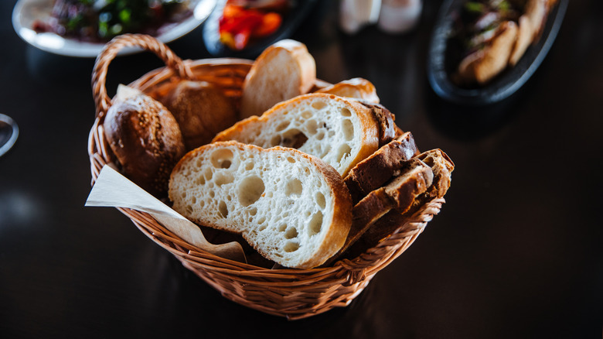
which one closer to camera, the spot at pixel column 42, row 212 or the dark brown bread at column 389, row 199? The dark brown bread at column 389, row 199.
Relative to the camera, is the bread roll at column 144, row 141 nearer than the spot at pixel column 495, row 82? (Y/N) Y.
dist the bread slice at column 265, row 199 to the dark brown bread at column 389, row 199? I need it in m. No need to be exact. About 0.09m.
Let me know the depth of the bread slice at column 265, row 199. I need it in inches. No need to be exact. About 16in.
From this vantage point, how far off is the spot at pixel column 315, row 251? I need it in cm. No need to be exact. About 36cm.
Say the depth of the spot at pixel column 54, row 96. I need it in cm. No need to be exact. About 62cm.
